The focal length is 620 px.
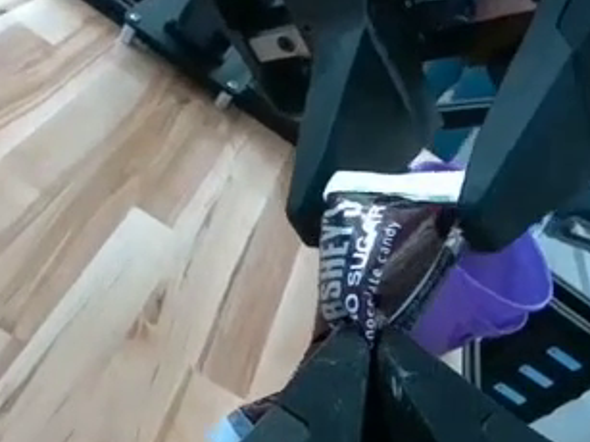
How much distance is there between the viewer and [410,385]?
3.14 inches

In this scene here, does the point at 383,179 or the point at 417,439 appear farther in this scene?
the point at 383,179

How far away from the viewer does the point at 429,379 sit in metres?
0.081

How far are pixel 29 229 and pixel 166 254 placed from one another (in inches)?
3.69

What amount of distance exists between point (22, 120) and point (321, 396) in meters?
0.448

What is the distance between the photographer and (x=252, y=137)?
616 millimetres

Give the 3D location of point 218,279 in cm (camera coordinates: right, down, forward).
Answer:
(-5.7, 4.4, 46.5)

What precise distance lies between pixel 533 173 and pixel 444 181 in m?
0.015

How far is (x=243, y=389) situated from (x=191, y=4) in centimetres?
39.2

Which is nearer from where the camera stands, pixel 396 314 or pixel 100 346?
pixel 396 314

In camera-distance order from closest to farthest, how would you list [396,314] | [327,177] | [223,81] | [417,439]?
[417,439], [396,314], [327,177], [223,81]

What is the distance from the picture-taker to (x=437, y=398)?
76 mm

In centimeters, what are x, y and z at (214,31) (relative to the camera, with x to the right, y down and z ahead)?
(-7.8, -18.3, 61.6)

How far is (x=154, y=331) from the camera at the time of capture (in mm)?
405

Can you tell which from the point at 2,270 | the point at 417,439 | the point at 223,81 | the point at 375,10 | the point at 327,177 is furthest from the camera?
the point at 223,81

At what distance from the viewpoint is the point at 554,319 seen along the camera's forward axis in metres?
0.698

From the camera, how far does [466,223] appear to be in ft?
0.341

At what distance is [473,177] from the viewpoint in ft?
0.344

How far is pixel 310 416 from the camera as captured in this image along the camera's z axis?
7.1 centimetres

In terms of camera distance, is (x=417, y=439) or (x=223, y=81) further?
(x=223, y=81)

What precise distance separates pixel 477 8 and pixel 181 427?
11.71 inches

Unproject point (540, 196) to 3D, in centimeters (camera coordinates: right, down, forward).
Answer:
(4.5, -0.4, 11.2)

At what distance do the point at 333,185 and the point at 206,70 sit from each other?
51.9cm
